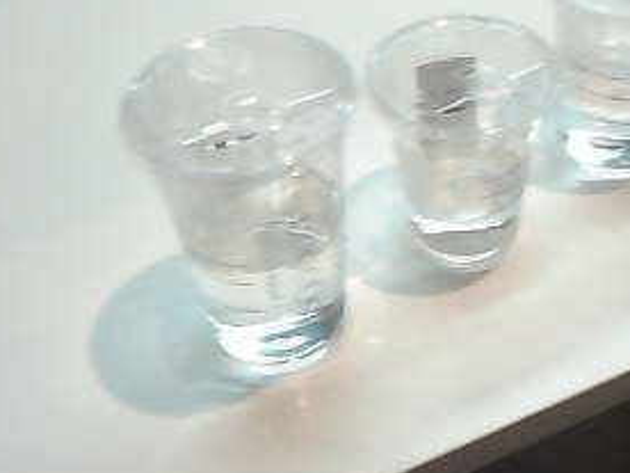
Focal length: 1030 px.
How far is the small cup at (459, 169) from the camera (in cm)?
52.5
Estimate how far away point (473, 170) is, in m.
0.474
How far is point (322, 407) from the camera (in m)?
0.481
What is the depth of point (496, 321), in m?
0.516
